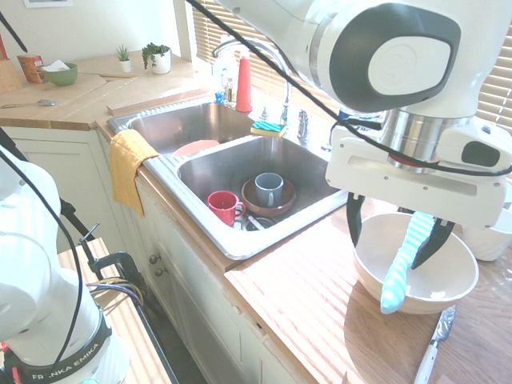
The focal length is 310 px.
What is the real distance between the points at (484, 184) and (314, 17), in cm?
24.2
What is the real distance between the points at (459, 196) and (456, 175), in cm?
2.4
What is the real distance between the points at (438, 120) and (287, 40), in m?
0.17
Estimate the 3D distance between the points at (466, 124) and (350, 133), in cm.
11.9
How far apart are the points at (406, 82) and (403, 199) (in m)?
0.17
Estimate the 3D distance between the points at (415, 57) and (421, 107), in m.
0.07
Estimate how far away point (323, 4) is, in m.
0.29
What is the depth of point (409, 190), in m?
0.37
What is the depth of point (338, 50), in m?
0.25
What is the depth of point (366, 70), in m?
0.24
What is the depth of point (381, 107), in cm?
27.2
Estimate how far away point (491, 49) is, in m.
0.27
